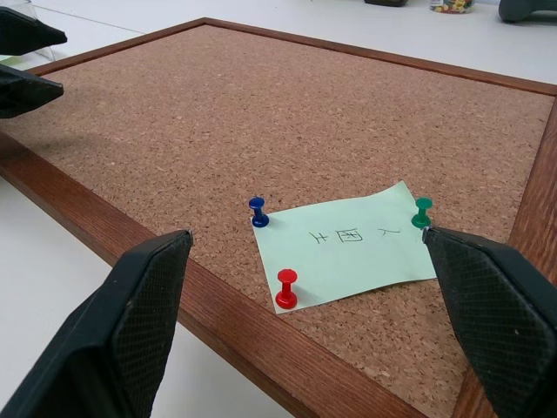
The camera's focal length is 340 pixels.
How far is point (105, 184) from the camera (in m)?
0.176
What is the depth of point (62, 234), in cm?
16.6
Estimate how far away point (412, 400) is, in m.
0.098
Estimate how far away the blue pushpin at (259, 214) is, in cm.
15.4
